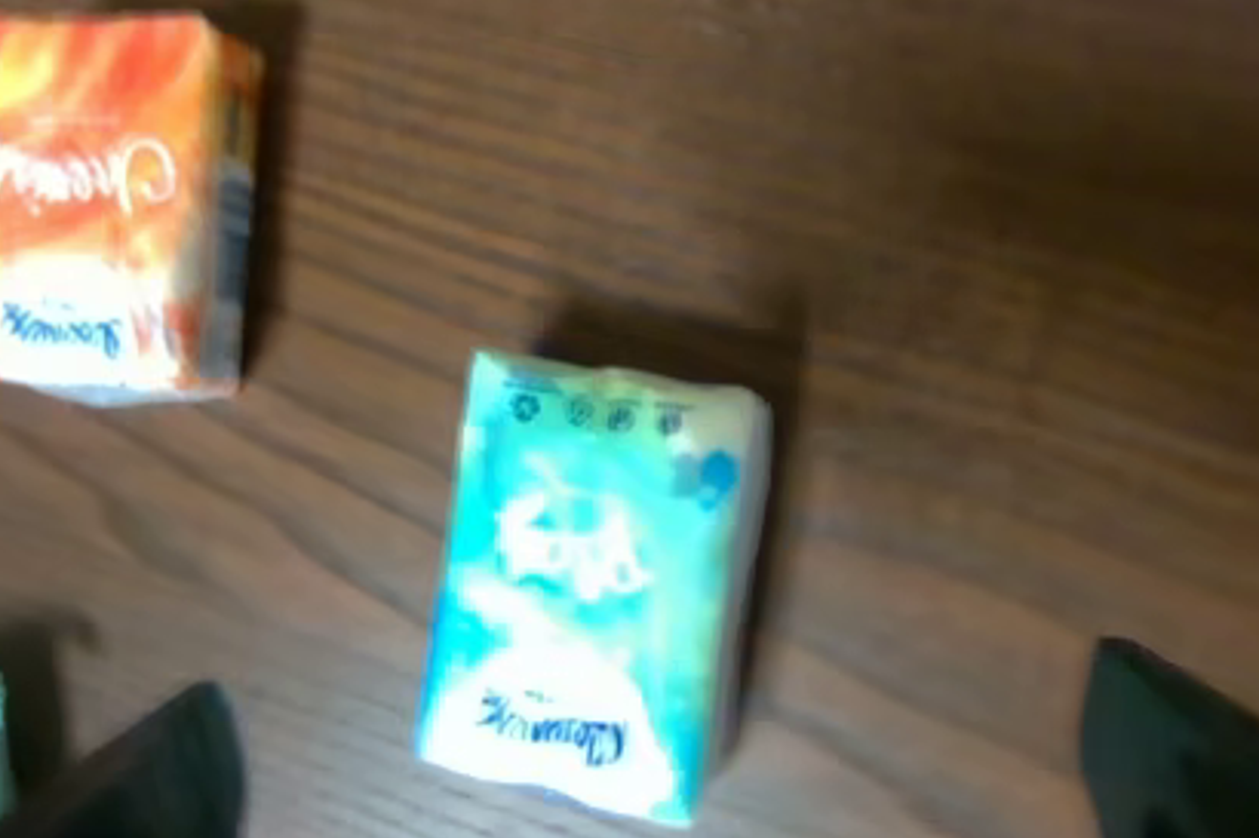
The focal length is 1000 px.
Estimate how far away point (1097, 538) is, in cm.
17.8
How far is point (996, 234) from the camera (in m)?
0.18
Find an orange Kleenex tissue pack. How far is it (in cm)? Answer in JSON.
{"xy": [105, 207], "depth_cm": 19.1}
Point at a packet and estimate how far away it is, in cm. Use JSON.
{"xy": [612, 455], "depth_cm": 16.5}
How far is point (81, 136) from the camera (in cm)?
19.1
